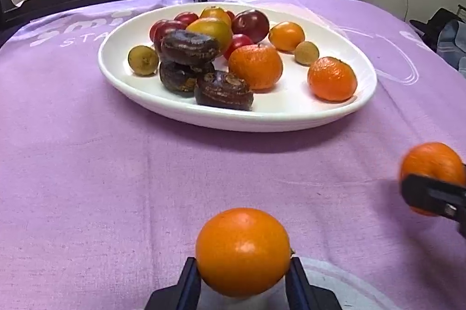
To place the white plate near (x=291, y=105) at the purple cloth near (x=39, y=201), which direction across the image would it travel, left or right? Return JSON. -> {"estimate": "left"}
In the wrist camera image, does the purple cloth near (x=39, y=201) need to be moved right or left to be at the small orange fruit near (x=242, y=249)? Return JSON. -> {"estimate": "right"}
Is the gripper opening of 6.4 cm wide enough to fit around the small orange fruit near (x=242, y=249)? Return JSON. -> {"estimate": true}
If the white plate near (x=291, y=105) is the reference, is the small orange fruit near (x=242, y=249) farther from the camera or closer? Return JSON. -> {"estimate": "closer"}
Is the white plate near (x=291, y=105) a place that the purple cloth near (x=39, y=201) reaches by moving closer to the camera or farther from the camera? Return JSON. -> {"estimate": "farther"}
To drag the purple cloth near (x=39, y=201) across to the white plate near (x=291, y=105), does it go up or down in the image? Return JSON. -> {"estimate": "up"}
With respect to the image's vertical axis, is the white plate near (x=291, y=105) displaced down or up from the small orange fruit near (x=242, y=249)? Return JSON. -> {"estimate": "up"}
